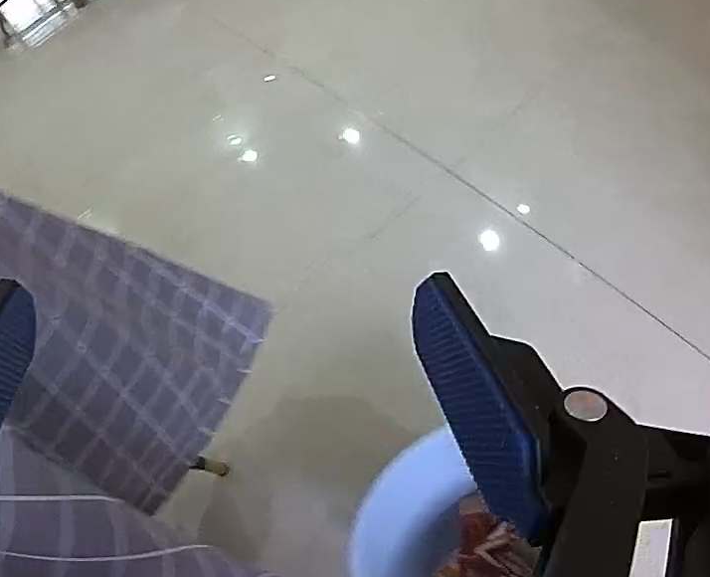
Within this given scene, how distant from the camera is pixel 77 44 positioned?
2230 mm

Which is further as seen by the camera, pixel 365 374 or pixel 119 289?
pixel 365 374

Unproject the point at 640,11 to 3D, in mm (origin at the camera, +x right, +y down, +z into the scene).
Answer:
(683, -566, 1193)

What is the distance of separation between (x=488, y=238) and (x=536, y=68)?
17.47 inches

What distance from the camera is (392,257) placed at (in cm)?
109.7

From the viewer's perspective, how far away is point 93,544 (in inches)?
12.03

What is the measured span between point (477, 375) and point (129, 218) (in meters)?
1.45

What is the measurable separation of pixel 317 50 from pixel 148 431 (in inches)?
51.76

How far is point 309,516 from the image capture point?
2.867 feet

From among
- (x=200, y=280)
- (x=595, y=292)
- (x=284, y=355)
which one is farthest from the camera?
(x=284, y=355)

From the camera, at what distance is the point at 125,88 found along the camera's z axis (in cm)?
182.7

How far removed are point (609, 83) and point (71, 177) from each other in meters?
1.44

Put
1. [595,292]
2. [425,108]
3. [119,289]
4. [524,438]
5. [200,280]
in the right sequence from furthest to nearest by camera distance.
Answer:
[425,108]
[595,292]
[200,280]
[119,289]
[524,438]

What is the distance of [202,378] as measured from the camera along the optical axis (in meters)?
0.57

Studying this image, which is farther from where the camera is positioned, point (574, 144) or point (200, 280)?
point (574, 144)

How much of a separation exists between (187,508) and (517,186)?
783mm

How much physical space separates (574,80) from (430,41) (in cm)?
40.9

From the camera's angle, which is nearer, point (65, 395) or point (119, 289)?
point (65, 395)

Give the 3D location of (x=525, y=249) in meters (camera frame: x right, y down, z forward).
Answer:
(0.286, -0.054, 1.006)

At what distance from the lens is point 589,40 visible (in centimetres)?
121.0

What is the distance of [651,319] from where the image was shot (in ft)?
2.81

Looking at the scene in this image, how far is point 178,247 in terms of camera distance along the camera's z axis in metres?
1.30

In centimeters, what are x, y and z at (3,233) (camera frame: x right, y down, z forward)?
(-24.6, -3.0, 38.4)
